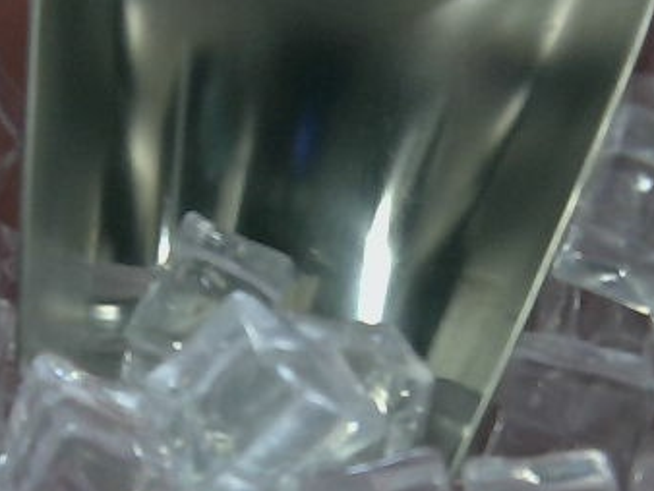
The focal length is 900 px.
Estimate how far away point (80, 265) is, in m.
0.156
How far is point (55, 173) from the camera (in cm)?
15.0
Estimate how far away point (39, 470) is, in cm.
14.1
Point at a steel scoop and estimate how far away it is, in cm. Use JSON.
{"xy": [376, 80], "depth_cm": 16.0}
